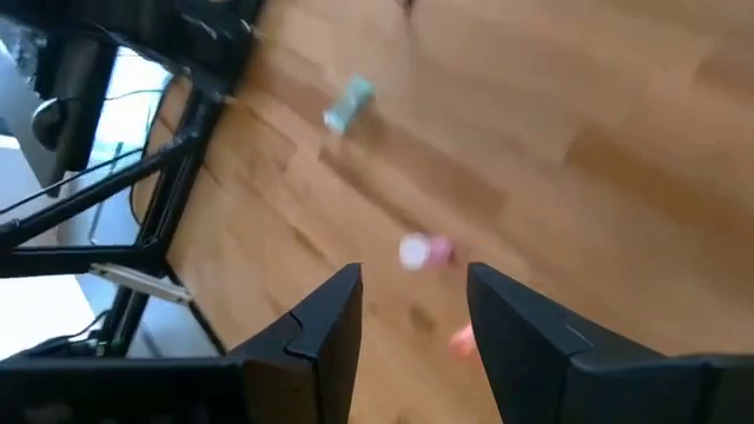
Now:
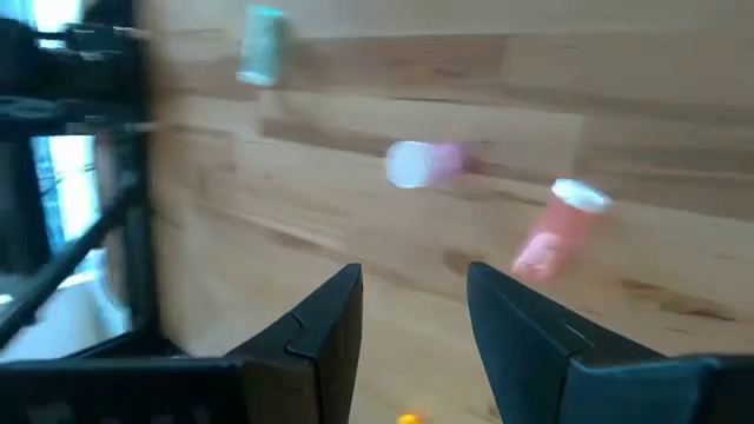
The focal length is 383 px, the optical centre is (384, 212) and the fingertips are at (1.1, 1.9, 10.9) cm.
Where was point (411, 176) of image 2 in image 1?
[412, 258]
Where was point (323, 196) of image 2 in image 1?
[344, 224]
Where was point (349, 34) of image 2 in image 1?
[411, 132]
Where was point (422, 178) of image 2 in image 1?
[418, 263]
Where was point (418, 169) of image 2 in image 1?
[420, 257]
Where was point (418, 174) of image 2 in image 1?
[416, 260]
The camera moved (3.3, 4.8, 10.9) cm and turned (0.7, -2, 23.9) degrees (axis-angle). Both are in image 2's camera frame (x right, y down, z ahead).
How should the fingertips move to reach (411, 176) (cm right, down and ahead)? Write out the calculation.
Match in image 1: (412, 258)
Lens distortion: small
Without the rotation = (412, 258) rotated by (-0.7, 2, -23.9) degrees = (442, 245)
Disparity in y = 245 - 176 = 69 px
Pixels from centre = 245 - 212 = 33 px
Depth = (focal length × move down - pixels from centre × move ahead) / disparity = (383 × 4.8 - 33 × 10.9) / 69 = (1838.4 - 359.7) / 69 = 1478.7 / 69 = 21.4 cm
Right of the camera = (x - centre x) × depth / focal length = (411 - 384) × 21.4 / 383 = 1.5 cm
Down from the camera = (y - centre y) × depth / focal length = (176 - 212) × 21.4 / 383 = -2.0 cm
Offset = (right, down, depth) - fingertips = (1.5, -2.0, 21.4) - (1.1, 1.9, 10.9) = (0.4, -3.9, 10.5) cm
Between the fingers? no
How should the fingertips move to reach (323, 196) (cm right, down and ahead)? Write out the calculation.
Match in image 1: (344, 224)
Lens distortion: small
Without the rotation = (344, 224) rotated by (-0.7, 2, -23.9) degrees = (366, 241)
Disparity in y = 241 - 196 = 45 px
Pixels from centre = 241 - 212 = 29 px
Depth = (focal length × move down - pixels from centre × move ahead) / disparity = (383 × 4.8 - 29 × 10.9) / 45 = (1838.4 - 316.1) / 45 = 1522.3 / 45 = 33.8 cm
Right of the camera = (x - centre x) × depth / focal length = (323 - 384) × 33.8 / 383 = -5.4 cm
Down from the camera = (y - centre y) × depth / focal length = (196 - 212) × 33.8 / 383 = -1.4 cm
Offset = (right, down, depth) - fingertips = (-5.4, -1.4, 33.8) - (1.1, 1.9, 10.9) = (-6.5, -3.3, 22.9) cm
Between the fingers? no
